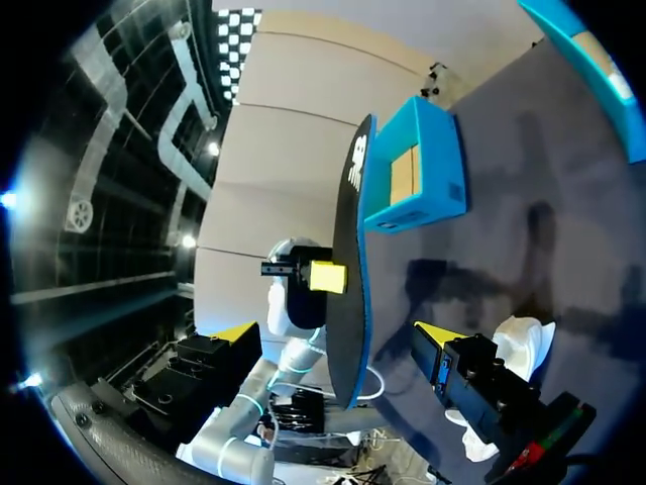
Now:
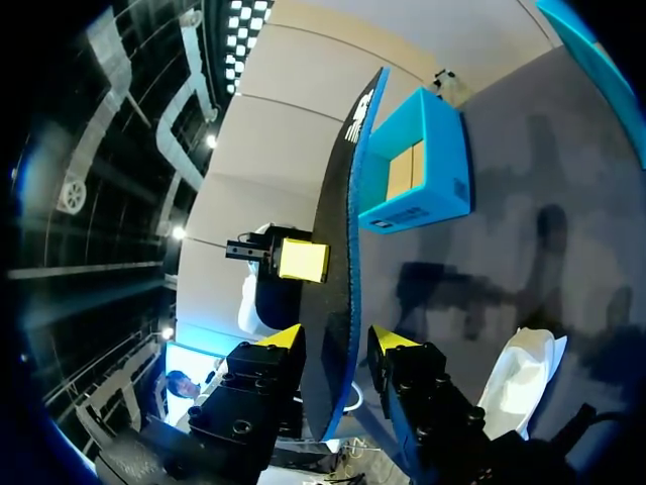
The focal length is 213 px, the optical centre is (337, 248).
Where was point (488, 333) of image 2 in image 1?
[487, 322]
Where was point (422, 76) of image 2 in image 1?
[417, 69]
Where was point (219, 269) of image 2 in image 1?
[235, 275]
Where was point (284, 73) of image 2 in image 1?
[281, 79]
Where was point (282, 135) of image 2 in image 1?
[285, 141]
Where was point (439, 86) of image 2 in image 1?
[435, 78]
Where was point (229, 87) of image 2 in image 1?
[226, 93]
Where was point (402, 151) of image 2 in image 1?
[402, 152]
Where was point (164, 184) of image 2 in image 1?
[170, 195]
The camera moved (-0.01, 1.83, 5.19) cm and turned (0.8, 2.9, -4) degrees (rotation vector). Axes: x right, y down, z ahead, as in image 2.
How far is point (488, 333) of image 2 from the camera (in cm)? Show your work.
In image 1: (487, 322)
Lens distortion: too large to triangulate
Depth: about 27.8 cm
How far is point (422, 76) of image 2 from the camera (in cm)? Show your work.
In image 1: (417, 69)
Lens distortion: too large to triangulate
Depth: about 157.3 cm
